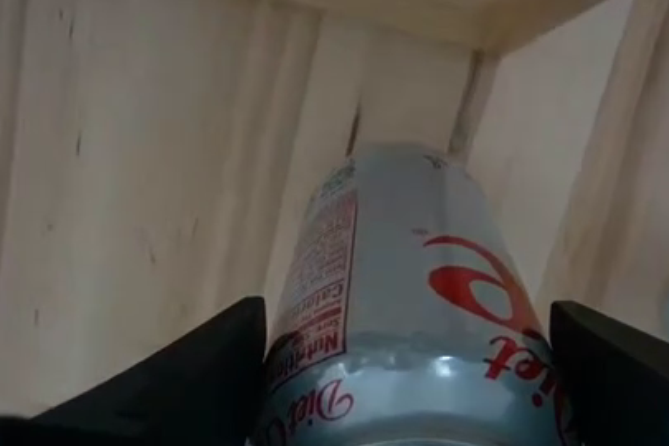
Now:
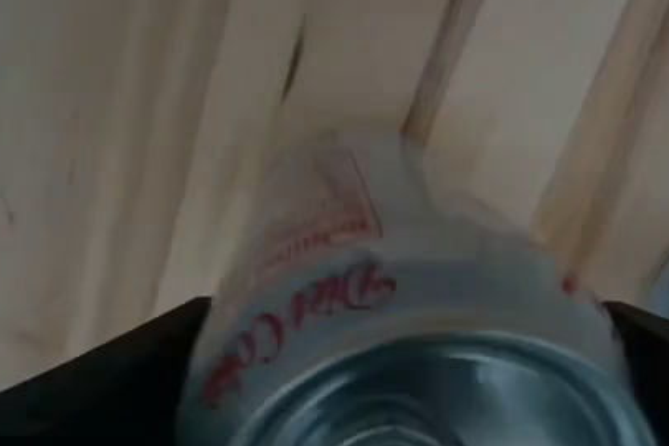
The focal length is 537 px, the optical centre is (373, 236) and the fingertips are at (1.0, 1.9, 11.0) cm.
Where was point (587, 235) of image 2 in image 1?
[605, 253]
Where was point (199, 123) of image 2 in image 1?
[285, 177]
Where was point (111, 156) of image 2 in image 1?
[223, 204]
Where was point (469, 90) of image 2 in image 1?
[493, 142]
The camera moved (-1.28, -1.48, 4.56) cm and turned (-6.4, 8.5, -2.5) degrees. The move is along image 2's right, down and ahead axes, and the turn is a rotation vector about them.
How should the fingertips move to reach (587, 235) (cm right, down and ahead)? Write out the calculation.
Match in image 1: (605, 253)
Lens distortion: small
Without the rotation = (605, 253) rotated by (6.4, -8.5, 2.5) degrees = (516, 201)
Shift in x = 516 − 587 = -71 px
Pixels from centre = 516 − 373 = 143 px
Depth = (focal length × move right − pixels from centre × move ahead) / shift = (537 × (-1.28) − 143 × 4.56) / (-71) = (-687.36 − 652.08) / (-71) = -1339.44 / (-71) = 18.9 cm
Right of the camera = (x − centre x) × depth / focal length = (587 − 373) × 18.9 / 537 = 7.5 cm
Down from the camera = (y − centre y) × depth / focal length = (235 − 236) × 18.9 / 537 = 0.0 cm
Offset = (right, down, depth) − fingertips = (7.5, 0.0, 18.9) − (1.0, 1.9, 11.0) = (6.5, -1.9, 7.9) cm
Would the fingertips close on that exact spot? no
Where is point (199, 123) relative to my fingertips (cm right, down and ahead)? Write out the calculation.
Match in image 1: (285, 177)
Lens distortion: small, but the shift is too small to rely on once the turn is undone
Depth ≈ 16.2 cm
Right of the camera = (x − centre x) × depth / focal length = (199 − 373) × 16.2 / 537 = -5.2 cm
Down from the camera = (y − centre y) × depth / focal length = (123 − 236) × 16.2 / 537 = -3.4 cm
Offset = (right, down, depth) − fingertips = (-5.2, -3.4, 16.2) − (1.0, 1.9, 11.0) = (-6.2, -5.3, 5.2) cm
Would the fingertips close on that exact spot? no
